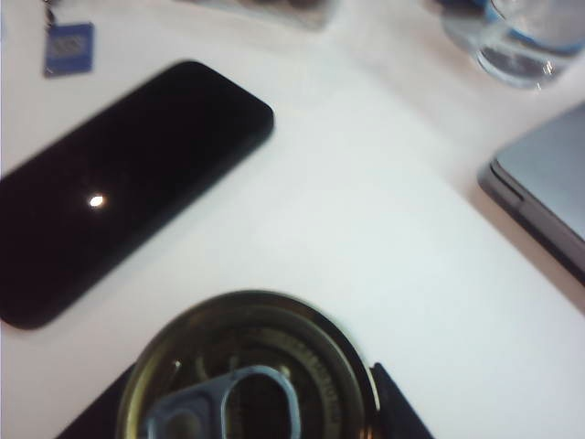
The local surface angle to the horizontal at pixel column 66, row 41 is 2 degrees.
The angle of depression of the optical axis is 58 degrees.
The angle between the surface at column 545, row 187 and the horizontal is 3 degrees.
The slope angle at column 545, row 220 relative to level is 87 degrees.
